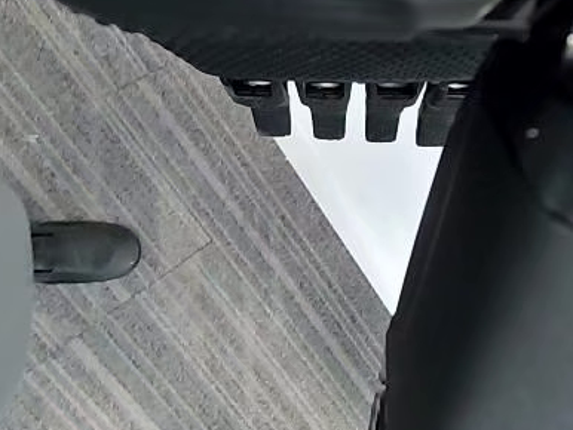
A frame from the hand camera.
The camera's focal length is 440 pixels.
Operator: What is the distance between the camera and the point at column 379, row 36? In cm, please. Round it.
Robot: 6 centimeters
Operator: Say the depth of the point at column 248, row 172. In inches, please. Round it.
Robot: 25 inches
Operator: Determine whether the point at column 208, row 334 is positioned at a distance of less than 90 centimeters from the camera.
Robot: yes
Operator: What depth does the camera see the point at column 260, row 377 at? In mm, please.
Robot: 618 millimeters
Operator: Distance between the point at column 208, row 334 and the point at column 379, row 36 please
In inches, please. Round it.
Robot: 23 inches
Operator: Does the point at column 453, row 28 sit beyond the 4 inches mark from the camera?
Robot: no
